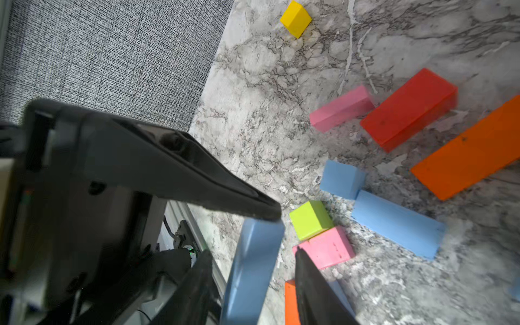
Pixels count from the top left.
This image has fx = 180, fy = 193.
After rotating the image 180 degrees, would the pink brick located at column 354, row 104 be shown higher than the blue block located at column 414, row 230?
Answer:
No
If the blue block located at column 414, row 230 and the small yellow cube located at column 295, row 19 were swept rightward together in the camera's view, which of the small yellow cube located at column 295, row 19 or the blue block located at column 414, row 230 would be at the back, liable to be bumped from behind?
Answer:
The small yellow cube
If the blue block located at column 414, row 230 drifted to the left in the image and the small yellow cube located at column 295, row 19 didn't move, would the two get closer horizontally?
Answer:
Yes
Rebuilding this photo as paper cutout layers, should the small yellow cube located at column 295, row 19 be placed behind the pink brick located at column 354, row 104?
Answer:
Yes
